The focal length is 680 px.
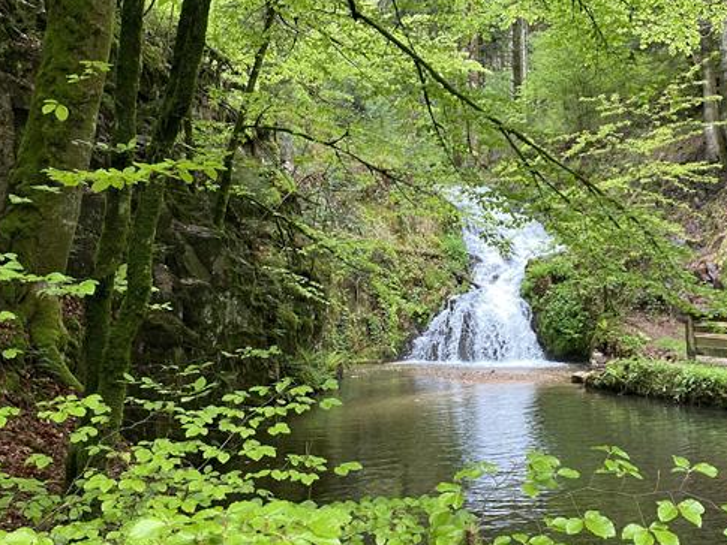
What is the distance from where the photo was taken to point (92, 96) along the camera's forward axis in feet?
20.0

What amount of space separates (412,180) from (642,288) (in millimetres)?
2971

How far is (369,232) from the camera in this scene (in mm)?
21913

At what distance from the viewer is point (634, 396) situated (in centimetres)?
1259

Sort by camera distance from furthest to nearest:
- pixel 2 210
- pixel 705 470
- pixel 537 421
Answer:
pixel 537 421 → pixel 2 210 → pixel 705 470

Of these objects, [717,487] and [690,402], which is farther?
[690,402]

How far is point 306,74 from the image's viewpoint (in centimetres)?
904

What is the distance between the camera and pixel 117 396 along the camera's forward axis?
361 cm

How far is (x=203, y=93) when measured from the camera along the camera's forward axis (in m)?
11.0

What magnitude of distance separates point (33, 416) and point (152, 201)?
2838 mm

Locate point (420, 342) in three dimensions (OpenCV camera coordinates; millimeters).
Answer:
(1865, 2269, 21846)

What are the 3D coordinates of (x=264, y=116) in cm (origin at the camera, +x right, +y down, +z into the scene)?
(-127, -204, 939)

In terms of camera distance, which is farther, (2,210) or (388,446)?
(388,446)

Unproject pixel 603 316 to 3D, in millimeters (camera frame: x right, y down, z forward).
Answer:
(6215, 1141, 17073)

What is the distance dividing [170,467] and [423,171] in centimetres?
321

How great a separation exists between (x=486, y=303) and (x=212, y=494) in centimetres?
1953

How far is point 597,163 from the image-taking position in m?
22.1

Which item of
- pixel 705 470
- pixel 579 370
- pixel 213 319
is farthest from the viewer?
pixel 579 370

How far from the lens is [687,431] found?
943cm

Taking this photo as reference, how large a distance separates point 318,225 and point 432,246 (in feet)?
38.9

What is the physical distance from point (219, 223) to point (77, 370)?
12.8 ft

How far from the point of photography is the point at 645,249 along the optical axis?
3.20 metres

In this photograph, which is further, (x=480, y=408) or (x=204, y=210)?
(x=480, y=408)
